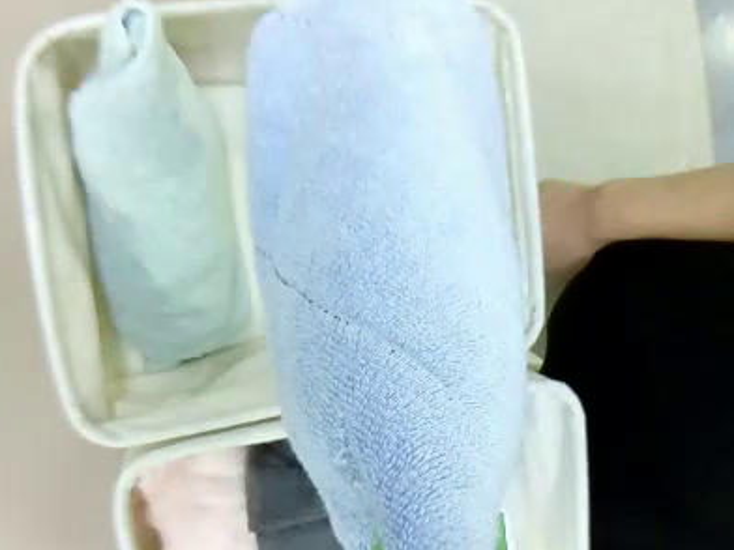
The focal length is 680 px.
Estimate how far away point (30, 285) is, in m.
0.398
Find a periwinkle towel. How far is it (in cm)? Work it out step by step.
Pixel: (381, 210)
Endpoints: (277, 373), (523, 348)
Size in pixels = sqrt((523 - 277)**2 + (373 - 348)**2) = 247 px
Actual size ~ 5.5 cm
Depth = focal length * actual size / size in pixels = 680 * 5.5 / 247 = 15.1 cm
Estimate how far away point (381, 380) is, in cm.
13.3
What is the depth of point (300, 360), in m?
0.144
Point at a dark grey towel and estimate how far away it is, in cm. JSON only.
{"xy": [298, 547], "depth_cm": 36.0}
